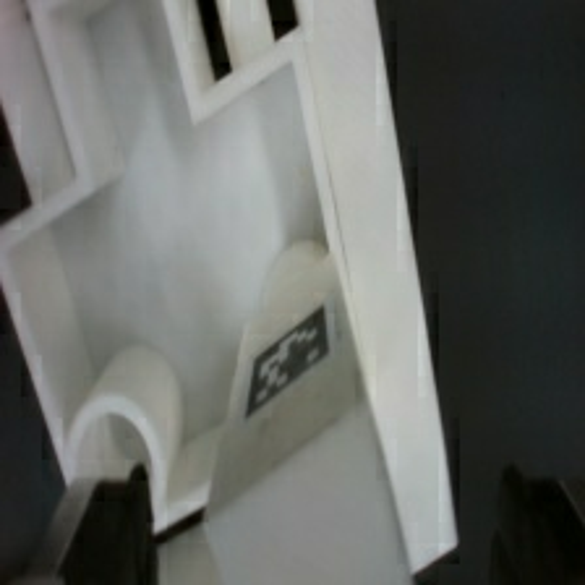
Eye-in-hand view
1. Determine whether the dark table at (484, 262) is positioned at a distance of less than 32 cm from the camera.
yes
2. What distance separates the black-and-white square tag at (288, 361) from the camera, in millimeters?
Depth: 97 mm.
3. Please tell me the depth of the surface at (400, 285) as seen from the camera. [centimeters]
It's roughly 12.9 cm from the lens.
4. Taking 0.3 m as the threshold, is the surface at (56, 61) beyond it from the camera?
no
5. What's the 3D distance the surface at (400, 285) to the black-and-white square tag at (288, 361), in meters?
Straight line: 0.048 m.
